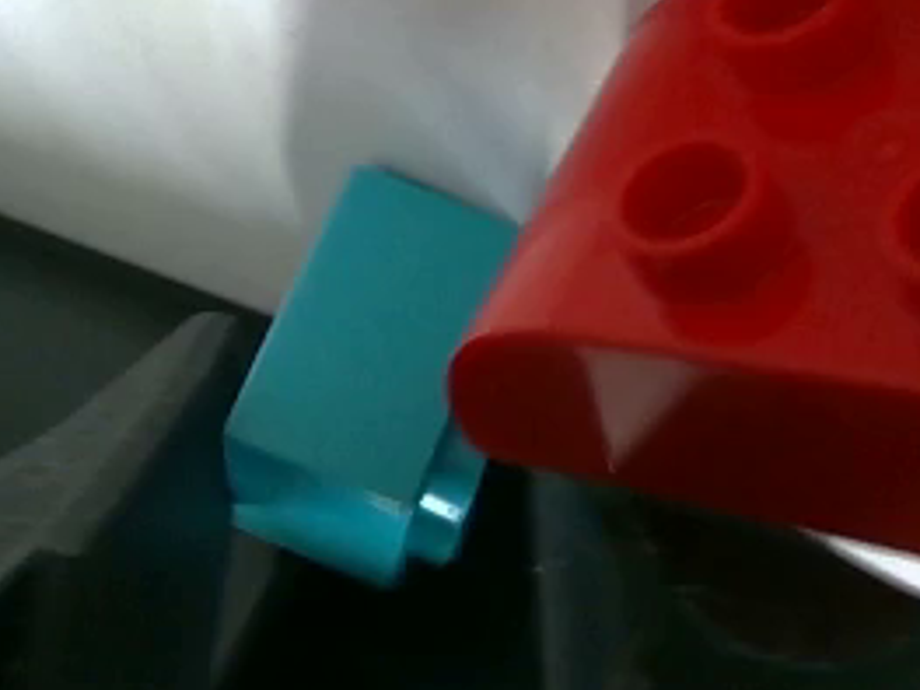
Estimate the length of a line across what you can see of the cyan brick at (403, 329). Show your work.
Real size ~ 3.9 cm
Endpoints: (313, 557), (457, 196)
Apparent size = sqrt((457 - 313)**2 + (557 - 196)**2) = 389 px
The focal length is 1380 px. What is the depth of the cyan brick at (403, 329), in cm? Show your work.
Distance from the camera = focal length * real size / apparent size = 1380 * 3.9 / 389 = 13.8 cm
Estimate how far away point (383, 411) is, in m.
0.128
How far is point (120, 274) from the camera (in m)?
0.199
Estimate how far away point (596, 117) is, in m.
0.094
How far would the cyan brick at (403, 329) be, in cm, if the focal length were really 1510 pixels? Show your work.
Distance from the camera = focal length * real size / apparent size = 1510 * 3.9 / 389 = 15.1 cm
